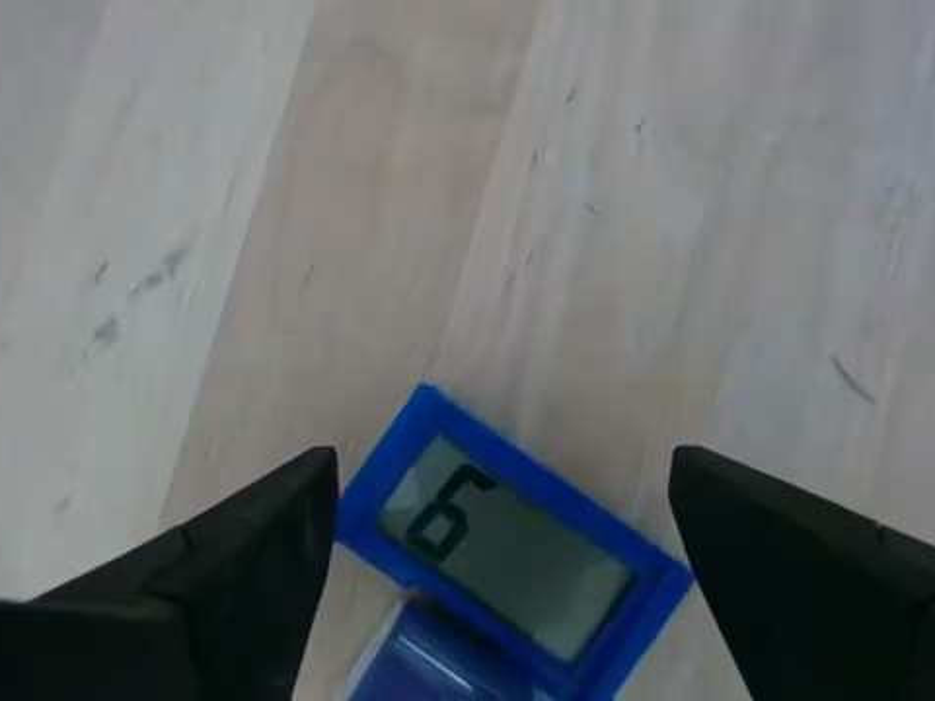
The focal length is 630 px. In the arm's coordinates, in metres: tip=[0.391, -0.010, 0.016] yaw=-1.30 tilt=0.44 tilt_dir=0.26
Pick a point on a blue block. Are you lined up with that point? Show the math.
Blue block: pixel (509, 550)
Going straight down, the gripper lands at: (498, 464)
Gap right in the image ≈ 0.002 m
Gap up in the image ≈ -0.016 m
Image right, in the arm's axes = (cos(yaw), sin(yaw)) = (cos(-1.30), sin(-1.30)) = (0.267, -0.964)
Image up, in the arm's axes = (-sin(yaw), cos(yaw)) = (0.964, 0.267)
Move = gap right × image right + gap up × image up = 0.002 × (0.267, -0.964) + (-0.016) × (0.964, 0.267) = (-0.015, -0.006) m
Goal = tip + move = (0.391, -0.010) + (-0.015, -0.006) = (0.376, -0.016) m
Distance to move = √((-0.015)² + (-0.006)²) = 0.016 m
Lined up (within 0.02 m)? 0.016 < 0.02, so yes
